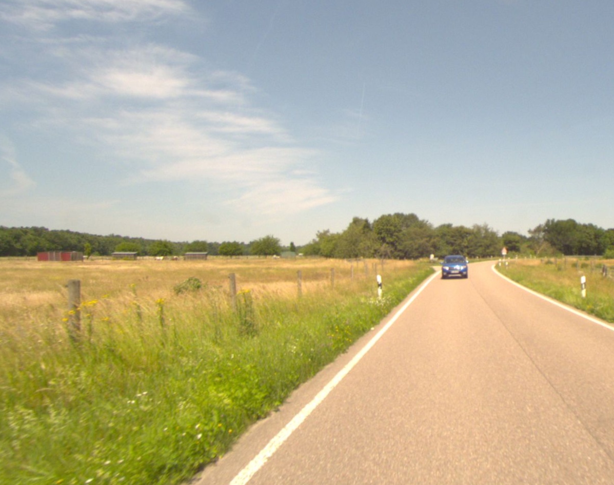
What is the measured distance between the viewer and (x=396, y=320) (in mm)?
12652

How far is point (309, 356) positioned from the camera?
289 inches

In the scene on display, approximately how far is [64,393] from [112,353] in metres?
1.03

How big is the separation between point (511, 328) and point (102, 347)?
7838mm

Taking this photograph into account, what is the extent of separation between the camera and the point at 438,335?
32.4ft

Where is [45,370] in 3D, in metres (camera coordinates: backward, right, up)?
(-6.40, -2.83, -1.49)

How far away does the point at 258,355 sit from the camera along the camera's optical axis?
8118 millimetres

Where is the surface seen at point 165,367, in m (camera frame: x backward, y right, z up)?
(-7.09, -1.77, -1.72)

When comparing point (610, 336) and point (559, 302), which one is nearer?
point (610, 336)

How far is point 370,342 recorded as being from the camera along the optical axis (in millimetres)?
9727

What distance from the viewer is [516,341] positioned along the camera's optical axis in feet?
27.4

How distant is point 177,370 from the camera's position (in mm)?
7496

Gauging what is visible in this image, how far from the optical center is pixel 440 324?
37.4ft

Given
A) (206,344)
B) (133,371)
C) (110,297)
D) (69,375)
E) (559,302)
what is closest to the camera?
(69,375)

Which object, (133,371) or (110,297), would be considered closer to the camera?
(133,371)

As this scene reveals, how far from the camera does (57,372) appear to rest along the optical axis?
627 cm

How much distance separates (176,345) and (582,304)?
1148 cm

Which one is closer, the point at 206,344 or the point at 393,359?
the point at 393,359

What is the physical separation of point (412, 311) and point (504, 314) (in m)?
3.07

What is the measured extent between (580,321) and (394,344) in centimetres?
585

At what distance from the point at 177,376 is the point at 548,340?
6.66m

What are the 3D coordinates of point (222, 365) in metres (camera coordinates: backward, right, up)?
(-7.12, -1.08, -1.75)

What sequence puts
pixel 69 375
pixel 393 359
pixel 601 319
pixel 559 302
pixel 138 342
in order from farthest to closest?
1. pixel 559 302
2. pixel 601 319
3. pixel 393 359
4. pixel 138 342
5. pixel 69 375
